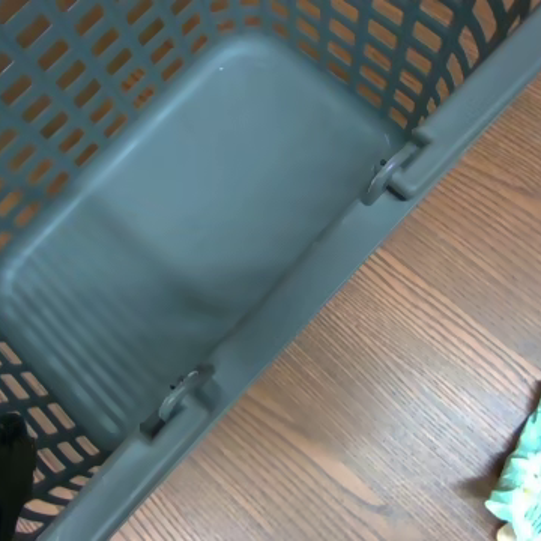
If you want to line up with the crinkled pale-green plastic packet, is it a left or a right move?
Aligning the TCP with the crinkled pale-green plastic packet requires a shift to the right.

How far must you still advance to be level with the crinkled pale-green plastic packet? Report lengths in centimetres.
Along where the gripper points, the separation between its tips and the crinkled pale-green plastic packet is 16.6 cm.

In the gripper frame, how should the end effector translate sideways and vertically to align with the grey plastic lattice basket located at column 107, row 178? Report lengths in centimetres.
To line the gripper up with the grey plastic lattice basket located at column 107, row 178 in its own frame, it should move 15.5 cm left and 4.8 cm down.

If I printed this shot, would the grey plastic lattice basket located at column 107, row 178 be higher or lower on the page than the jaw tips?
In the shot, the grey plastic lattice basket located at column 107, row 178 appears higher than the jaw tips.

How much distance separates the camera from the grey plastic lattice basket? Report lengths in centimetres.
In this image, the depth of the grey plastic lattice basket is roughly 44.9 cm.

